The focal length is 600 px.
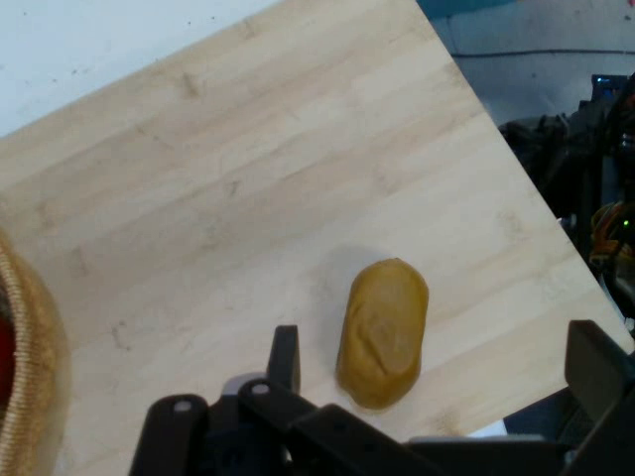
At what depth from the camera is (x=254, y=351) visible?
41.4 centimetres

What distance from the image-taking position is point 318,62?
479 millimetres

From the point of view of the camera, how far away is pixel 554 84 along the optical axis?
1255mm

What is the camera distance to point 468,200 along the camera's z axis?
1.405ft

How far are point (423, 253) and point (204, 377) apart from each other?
17.4cm

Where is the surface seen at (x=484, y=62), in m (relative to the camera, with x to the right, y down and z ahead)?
(0.356, -0.374, 1.292)

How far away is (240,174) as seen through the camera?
457 mm

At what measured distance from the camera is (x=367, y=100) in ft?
1.518

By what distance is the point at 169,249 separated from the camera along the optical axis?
445mm

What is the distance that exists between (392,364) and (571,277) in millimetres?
147

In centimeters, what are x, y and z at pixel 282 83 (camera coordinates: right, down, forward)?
(-2.8, -12.2, 47.7)

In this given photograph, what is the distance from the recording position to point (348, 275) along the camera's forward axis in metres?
0.423

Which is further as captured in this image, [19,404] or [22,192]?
[22,192]

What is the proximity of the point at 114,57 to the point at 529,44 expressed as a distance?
40.41 inches

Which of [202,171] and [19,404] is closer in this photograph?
[19,404]

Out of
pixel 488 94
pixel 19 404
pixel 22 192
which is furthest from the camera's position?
pixel 488 94

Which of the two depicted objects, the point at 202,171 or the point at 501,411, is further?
the point at 202,171

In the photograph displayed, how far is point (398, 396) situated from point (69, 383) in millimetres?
230

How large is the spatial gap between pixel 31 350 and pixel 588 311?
1.151ft

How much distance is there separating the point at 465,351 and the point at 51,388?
0.275 m

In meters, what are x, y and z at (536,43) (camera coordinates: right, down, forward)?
(0.464, -0.415, 1.291)

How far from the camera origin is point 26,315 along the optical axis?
14.31 inches

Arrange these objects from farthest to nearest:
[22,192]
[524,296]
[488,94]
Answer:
[488,94] > [22,192] > [524,296]
